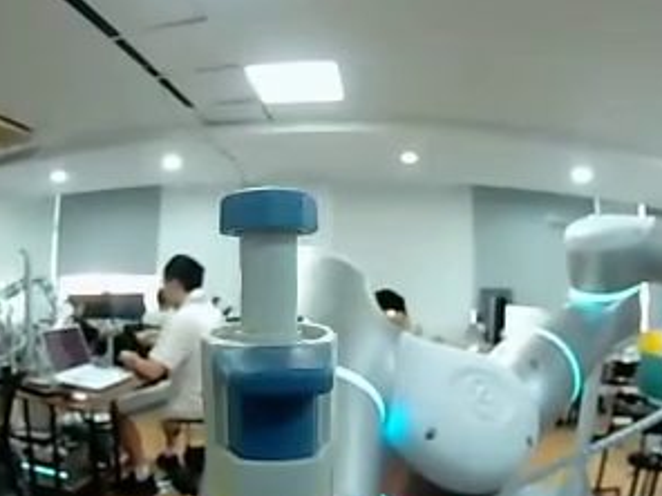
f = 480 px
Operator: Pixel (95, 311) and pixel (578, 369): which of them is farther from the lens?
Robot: pixel (95, 311)
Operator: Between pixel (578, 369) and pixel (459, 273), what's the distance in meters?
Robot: 5.01 meters
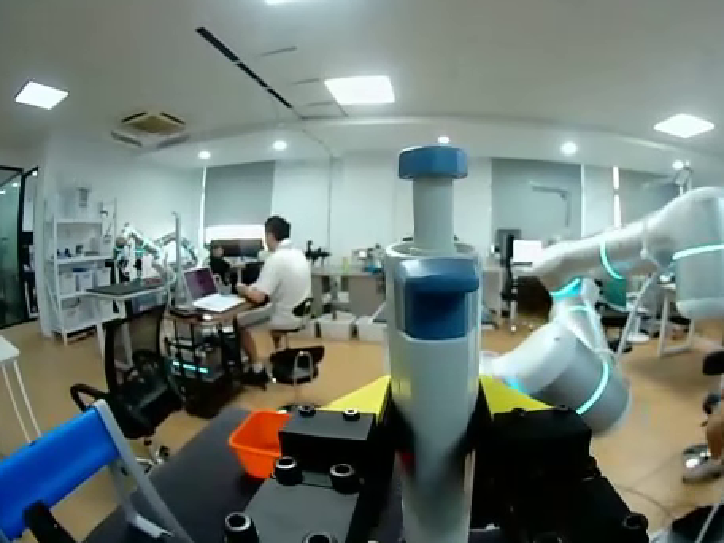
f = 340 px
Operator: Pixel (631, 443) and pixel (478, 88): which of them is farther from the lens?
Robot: pixel (478, 88)
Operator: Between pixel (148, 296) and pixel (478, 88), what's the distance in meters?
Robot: 3.74 meters
